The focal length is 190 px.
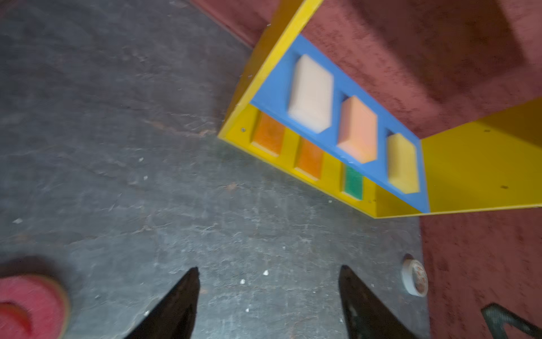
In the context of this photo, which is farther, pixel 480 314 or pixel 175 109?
pixel 480 314

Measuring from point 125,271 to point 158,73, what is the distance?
12.54 inches

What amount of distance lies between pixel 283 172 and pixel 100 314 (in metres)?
0.36

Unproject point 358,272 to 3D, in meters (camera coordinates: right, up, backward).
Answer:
(0.230, -0.250, -0.488)

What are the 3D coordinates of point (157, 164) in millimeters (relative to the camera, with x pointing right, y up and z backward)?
(-187, 6, -320)

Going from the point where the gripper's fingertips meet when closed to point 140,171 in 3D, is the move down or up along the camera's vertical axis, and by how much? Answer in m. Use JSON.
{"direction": "up", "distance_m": 0.046}

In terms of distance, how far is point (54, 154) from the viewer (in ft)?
0.85

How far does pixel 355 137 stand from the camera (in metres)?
0.33

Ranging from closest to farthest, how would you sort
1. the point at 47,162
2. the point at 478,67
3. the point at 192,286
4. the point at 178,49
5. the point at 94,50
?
the point at 192,286, the point at 47,162, the point at 94,50, the point at 178,49, the point at 478,67

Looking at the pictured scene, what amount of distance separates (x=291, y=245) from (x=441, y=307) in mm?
614

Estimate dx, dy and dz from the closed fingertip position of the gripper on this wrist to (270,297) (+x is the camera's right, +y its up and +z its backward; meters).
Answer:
(0.004, -0.175, -0.264)

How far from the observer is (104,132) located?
0.968 feet

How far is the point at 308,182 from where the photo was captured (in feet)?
1.55

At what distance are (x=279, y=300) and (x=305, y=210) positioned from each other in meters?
0.18

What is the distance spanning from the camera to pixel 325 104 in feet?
1.03

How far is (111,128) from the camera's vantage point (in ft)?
0.99

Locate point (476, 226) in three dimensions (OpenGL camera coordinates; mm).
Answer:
(677, -178, -620)

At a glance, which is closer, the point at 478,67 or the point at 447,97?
the point at 478,67

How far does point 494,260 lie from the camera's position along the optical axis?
0.56 m

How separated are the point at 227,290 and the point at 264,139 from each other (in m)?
0.27

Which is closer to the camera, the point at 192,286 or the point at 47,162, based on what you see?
the point at 192,286

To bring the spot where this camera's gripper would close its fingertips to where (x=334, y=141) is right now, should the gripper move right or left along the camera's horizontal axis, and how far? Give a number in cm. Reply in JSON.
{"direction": "right", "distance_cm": 11.9}

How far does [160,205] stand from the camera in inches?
12.09

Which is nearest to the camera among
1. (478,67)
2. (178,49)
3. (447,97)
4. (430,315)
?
(178,49)

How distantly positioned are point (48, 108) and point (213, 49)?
30.7cm

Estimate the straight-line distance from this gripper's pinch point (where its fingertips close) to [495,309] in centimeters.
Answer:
23.6

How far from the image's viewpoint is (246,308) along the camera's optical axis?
0.33m
